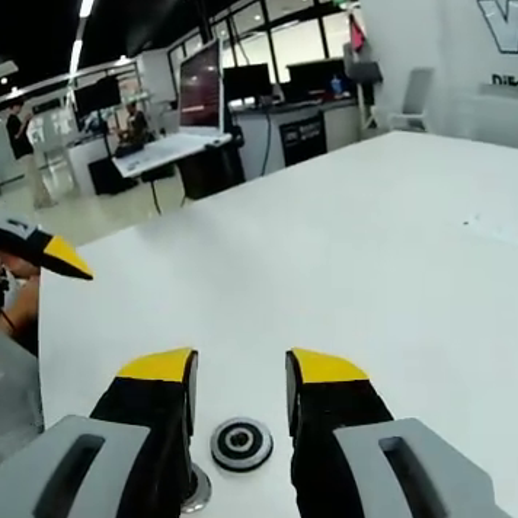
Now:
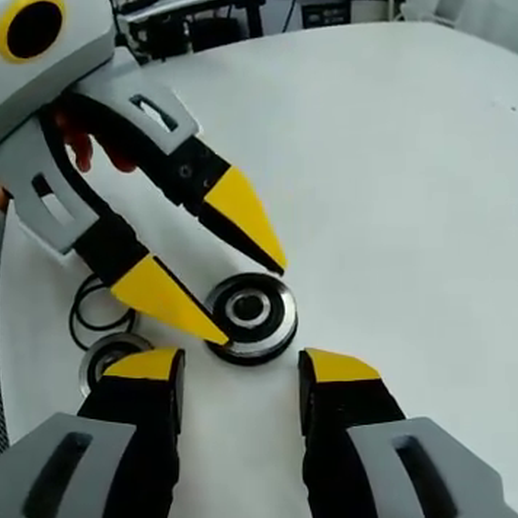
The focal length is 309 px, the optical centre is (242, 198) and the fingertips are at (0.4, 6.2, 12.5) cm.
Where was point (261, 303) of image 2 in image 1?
[247, 436]
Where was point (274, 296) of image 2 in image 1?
[256, 431]
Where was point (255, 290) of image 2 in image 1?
[243, 428]
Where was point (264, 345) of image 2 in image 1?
[251, 460]
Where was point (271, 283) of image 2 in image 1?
[254, 423]
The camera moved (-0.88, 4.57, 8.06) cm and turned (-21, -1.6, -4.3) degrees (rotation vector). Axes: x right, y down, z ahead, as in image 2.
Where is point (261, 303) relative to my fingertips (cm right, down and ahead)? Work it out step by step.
In image 1: (247, 436)
Lens distortion: too large to triangulate
Depth ≈ 13.1 cm
Right of the camera = (x - centre x) × depth / focal length = (261 - 242) × 13.1 / 309 = 0.8 cm
Down from the camera = (y - centre y) × depth / focal length = (303 - 198) × 13.1 / 309 = 4.5 cm
From the fingertips = (right, down, depth) - fingertips = (0.8, 4.5, 13.1) - (0.4, 6.2, 12.5) = (0.4, -1.7, 0.6) cm
Between the fingers? maybe
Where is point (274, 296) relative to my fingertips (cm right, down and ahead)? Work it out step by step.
In image 1: (256, 431)
Lens distortion: too large to triangulate
Depth ≈ 13.4 cm
Right of the camera ≈ 1.4 cm
Down from the camera ≈ 4.4 cm
From the fingertips = (right, down, depth) - fingertips = (1.4, 4.4, 13.4) - (0.4, 6.2, 12.5) = (1.0, -1.8, 0.9) cm
Between the fingers? maybe
